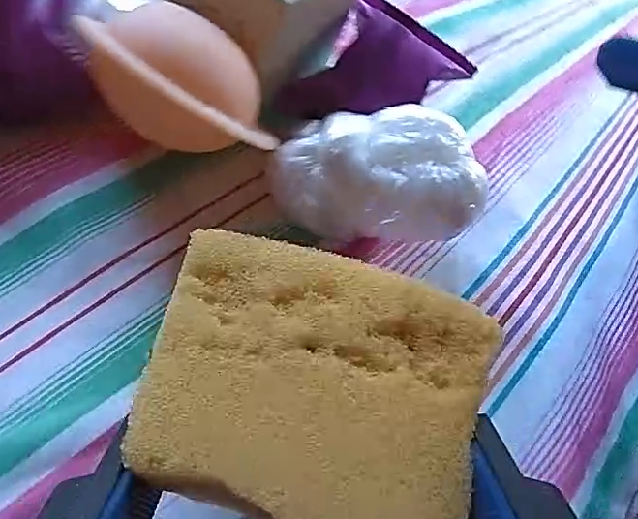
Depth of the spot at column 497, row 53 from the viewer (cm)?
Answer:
31.9 cm
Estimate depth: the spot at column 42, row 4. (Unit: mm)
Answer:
183 mm
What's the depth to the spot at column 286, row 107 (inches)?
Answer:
9.1 in
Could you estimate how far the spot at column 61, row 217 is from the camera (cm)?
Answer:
17.9 cm
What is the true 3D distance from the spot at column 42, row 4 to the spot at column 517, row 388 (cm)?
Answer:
21.9 cm
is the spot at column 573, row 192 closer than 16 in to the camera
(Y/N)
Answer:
Y
